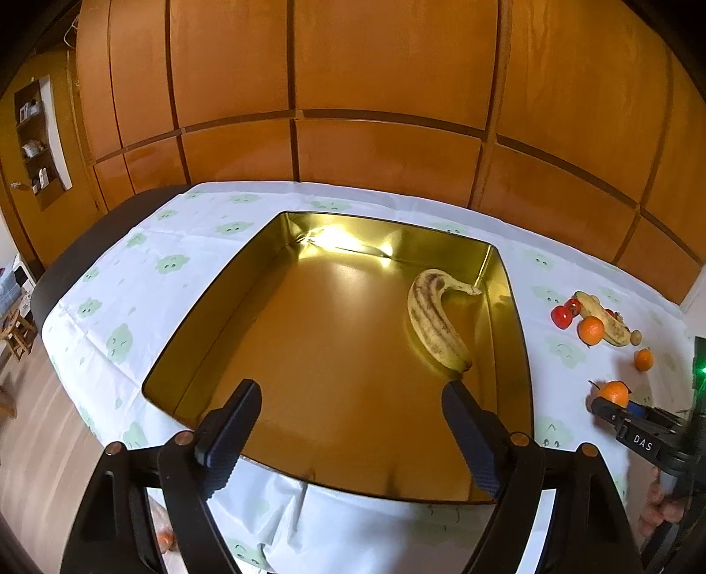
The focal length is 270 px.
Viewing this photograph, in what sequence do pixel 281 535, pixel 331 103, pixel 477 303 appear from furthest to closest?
1. pixel 331 103
2. pixel 477 303
3. pixel 281 535

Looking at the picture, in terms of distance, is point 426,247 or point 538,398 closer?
point 538,398

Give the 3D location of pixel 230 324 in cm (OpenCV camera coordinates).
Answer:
(-12.5, 1.8, 26.3)

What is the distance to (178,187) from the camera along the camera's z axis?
1.959 feet

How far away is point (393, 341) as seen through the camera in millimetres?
257

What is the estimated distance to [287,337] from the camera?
256mm

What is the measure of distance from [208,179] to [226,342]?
0.601 metres

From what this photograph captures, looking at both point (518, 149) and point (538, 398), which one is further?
point (518, 149)

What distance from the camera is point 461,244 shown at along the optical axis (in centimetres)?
30.1

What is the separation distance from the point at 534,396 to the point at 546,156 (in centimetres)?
42.5

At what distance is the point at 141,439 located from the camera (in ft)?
0.559

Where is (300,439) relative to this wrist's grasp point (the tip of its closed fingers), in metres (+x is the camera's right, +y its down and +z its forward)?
(-0.039, 0.067, 0.059)

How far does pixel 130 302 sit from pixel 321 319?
283 millimetres

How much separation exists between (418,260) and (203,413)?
29.5 cm

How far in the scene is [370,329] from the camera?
26.6 cm

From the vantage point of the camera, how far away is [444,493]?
6.30 inches

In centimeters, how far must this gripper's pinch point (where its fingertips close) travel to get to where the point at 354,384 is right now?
9.9

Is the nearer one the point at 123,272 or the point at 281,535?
the point at 281,535

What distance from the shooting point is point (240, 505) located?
0.148 meters

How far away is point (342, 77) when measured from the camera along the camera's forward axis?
367 millimetres

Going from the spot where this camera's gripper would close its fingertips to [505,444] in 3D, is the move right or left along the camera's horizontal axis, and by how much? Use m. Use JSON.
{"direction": "right", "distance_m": 0.049}

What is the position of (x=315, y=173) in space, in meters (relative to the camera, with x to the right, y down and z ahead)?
(-0.077, -0.290, 0.533)

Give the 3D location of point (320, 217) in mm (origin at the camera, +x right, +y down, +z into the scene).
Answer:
(-38, -114, 330)

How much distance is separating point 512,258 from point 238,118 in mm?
634

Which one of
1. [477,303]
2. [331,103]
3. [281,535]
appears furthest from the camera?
[331,103]

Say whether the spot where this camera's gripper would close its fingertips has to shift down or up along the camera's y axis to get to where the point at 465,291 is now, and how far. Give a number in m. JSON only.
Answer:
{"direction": "up", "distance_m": 0.053}

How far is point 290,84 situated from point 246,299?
1.470ft
